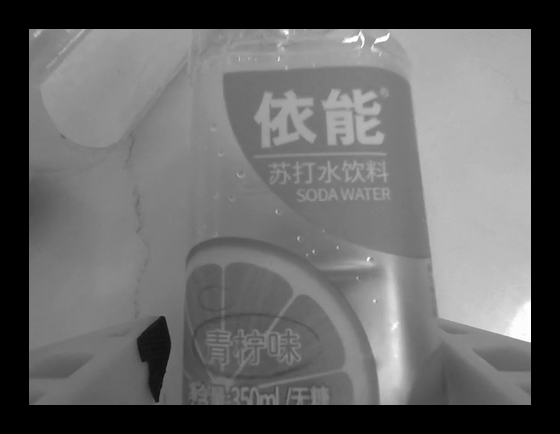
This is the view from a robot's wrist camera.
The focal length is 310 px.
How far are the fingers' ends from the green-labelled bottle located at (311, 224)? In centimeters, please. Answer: 4.5 cm away.
